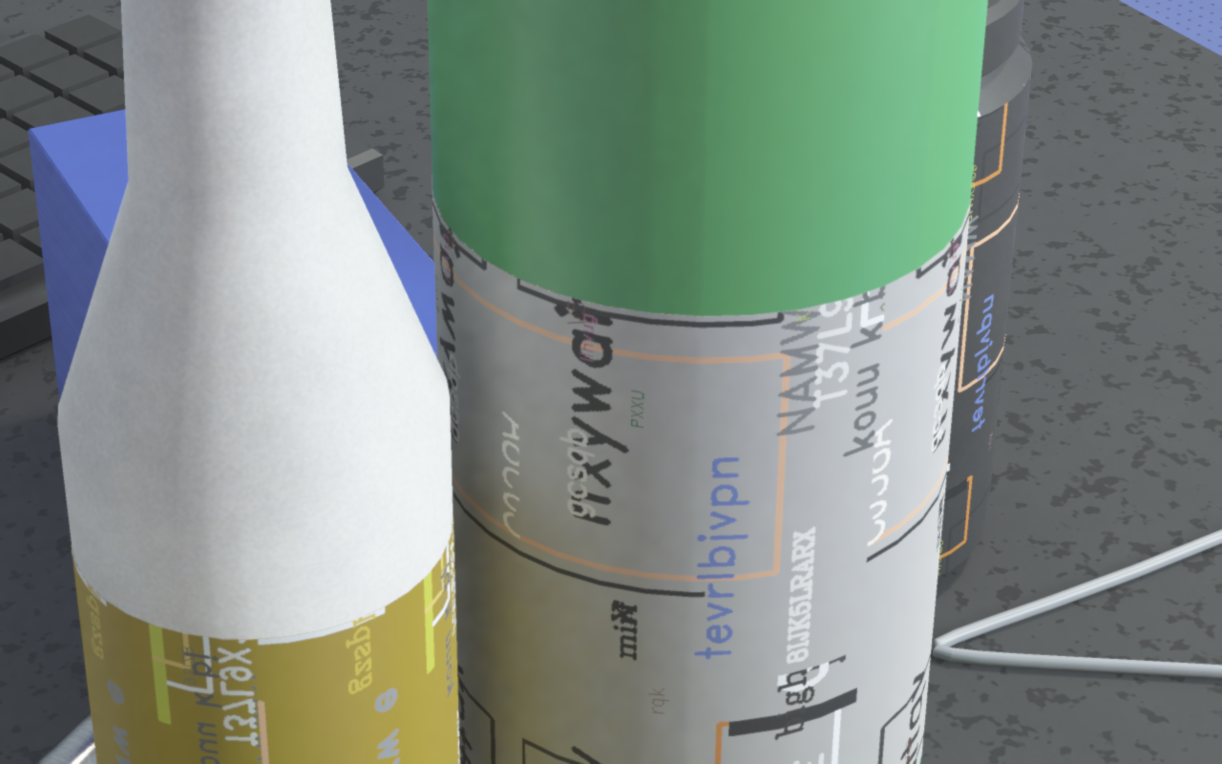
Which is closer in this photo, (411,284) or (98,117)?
(411,284)

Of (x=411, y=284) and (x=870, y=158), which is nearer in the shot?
(x=870, y=158)

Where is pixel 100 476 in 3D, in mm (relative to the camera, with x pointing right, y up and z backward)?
(-75, -14, -413)

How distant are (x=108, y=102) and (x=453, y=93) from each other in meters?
0.375

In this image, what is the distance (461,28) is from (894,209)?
0.071 metres

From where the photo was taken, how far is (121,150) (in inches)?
24.81

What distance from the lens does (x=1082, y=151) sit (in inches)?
31.46

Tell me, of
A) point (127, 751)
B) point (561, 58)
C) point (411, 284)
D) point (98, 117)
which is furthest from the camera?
point (98, 117)

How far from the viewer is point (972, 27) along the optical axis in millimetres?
423

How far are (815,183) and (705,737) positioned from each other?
0.341 ft

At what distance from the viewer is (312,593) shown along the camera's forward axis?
16.41 inches

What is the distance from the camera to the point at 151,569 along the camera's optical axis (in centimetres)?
41.6

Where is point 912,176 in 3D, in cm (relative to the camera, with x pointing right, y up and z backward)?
(4.5, 3.1, -42.3)

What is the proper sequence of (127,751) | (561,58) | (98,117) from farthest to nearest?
(98,117), (127,751), (561,58)

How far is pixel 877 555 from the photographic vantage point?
0.459 metres

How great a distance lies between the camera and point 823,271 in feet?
1.382

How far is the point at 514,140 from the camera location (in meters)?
0.418

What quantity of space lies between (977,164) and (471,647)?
0.505ft

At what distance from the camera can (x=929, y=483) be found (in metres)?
0.466

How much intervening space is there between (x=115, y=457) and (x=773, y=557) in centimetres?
10.7

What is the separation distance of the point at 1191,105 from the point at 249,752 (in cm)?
47.5

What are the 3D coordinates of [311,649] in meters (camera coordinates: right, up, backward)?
(-0.045, -0.040, -0.422)

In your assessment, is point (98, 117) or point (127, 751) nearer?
point (127, 751)
